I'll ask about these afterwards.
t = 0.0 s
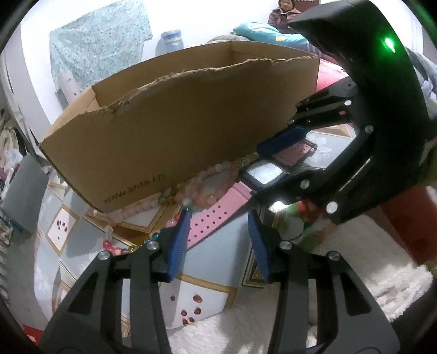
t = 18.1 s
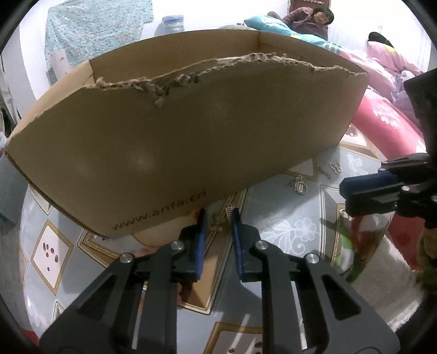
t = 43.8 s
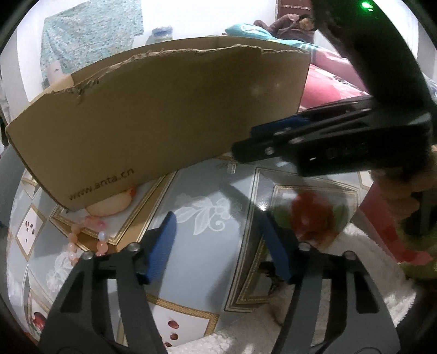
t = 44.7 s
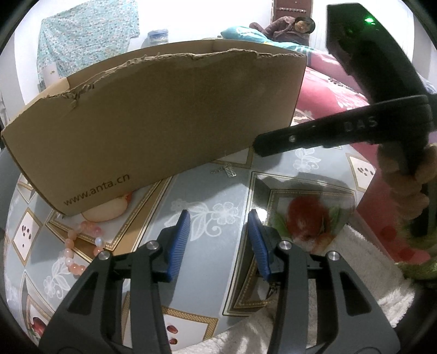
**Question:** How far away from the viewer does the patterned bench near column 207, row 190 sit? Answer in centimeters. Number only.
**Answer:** 14.8

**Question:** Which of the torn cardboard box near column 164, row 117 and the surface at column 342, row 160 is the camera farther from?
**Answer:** surface at column 342, row 160

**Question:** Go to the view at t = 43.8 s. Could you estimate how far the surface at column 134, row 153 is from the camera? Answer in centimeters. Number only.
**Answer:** 12.1

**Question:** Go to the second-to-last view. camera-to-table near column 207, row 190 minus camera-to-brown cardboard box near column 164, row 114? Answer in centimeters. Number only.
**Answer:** 3.3

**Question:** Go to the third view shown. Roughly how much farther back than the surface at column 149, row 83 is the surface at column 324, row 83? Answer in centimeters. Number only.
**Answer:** 21.0

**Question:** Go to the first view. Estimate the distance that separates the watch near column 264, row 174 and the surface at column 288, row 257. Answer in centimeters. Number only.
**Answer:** 9.4

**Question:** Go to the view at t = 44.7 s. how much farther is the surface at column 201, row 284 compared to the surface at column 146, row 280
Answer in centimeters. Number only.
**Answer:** 4.0

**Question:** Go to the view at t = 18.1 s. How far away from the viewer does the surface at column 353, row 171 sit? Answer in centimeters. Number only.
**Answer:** 15.9

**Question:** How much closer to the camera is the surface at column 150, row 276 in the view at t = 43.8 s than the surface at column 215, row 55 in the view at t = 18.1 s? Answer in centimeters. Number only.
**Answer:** 16.9

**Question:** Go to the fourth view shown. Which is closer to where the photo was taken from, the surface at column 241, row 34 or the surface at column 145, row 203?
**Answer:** surface at column 145, row 203

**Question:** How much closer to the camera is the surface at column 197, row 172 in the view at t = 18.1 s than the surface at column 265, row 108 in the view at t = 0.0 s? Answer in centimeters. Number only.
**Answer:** 5.3

